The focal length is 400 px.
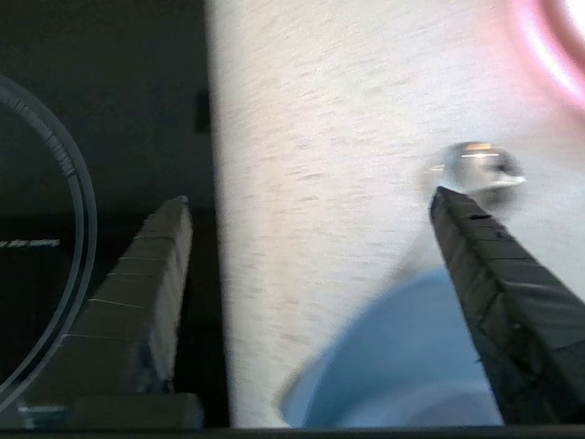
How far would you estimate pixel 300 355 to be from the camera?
0.199 metres

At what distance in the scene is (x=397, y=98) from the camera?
0.256 meters

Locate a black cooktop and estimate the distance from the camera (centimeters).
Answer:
(4, 183), 18.7 centimeters

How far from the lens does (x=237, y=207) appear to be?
21.3 cm

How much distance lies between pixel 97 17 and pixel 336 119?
0.152 m

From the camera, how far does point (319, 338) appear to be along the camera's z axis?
204mm

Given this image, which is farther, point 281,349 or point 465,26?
point 465,26

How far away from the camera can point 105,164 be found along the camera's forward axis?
201 mm

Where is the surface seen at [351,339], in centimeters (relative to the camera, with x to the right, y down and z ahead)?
(2.8, 5.8, 19.1)

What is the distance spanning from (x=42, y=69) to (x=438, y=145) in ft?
0.770

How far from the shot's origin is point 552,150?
27.2cm

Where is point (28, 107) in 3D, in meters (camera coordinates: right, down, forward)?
(-0.140, -0.059, 0.201)

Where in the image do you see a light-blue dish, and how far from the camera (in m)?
(400, 366), 0.201 m

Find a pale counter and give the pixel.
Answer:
(309, 122)

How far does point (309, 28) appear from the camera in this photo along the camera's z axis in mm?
258

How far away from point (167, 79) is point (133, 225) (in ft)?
0.290

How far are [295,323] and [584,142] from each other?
0.785 feet

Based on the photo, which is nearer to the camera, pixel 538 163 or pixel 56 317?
pixel 56 317

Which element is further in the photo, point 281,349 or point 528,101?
point 528,101

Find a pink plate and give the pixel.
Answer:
(583, 78)

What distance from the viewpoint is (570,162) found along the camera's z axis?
0.272 metres
